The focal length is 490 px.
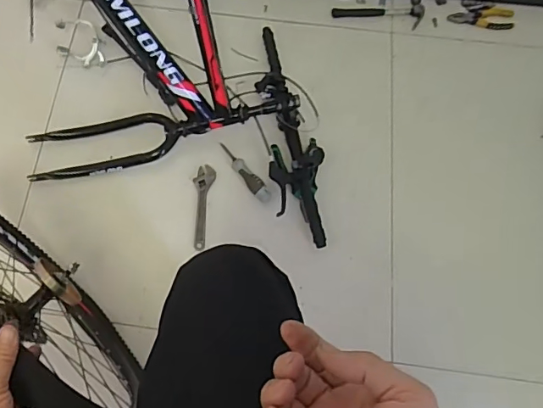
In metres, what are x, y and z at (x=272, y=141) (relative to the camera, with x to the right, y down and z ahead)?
(-0.005, -0.138, 1.090)

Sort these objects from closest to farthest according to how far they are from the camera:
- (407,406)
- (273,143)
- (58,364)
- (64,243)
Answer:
(407,406)
(58,364)
(64,243)
(273,143)

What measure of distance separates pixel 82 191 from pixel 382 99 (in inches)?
27.23

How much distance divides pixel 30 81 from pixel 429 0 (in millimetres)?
971

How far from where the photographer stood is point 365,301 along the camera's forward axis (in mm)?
1011

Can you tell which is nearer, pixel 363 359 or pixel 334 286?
pixel 363 359

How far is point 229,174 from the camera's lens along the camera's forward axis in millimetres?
1060

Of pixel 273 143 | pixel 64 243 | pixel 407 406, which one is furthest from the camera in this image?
pixel 273 143

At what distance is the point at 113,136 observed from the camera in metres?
1.045

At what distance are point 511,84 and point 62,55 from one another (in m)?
1.053

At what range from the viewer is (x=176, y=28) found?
1172 mm

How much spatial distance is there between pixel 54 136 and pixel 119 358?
522mm

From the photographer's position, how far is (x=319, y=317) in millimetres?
984

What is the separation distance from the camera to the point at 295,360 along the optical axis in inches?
12.67

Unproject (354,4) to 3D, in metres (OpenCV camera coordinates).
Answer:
(0.194, -0.487, 1.240)

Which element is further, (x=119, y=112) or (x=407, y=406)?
(x=119, y=112)

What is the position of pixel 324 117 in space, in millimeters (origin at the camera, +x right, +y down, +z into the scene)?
(109, -192, 1117)

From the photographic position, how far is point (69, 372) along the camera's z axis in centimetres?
62.0

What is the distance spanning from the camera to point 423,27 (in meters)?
1.252

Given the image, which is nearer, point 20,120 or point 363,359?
point 363,359

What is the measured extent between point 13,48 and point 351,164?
2.732ft

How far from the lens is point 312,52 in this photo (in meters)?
1.186

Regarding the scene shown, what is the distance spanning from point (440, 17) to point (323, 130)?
42.2 cm
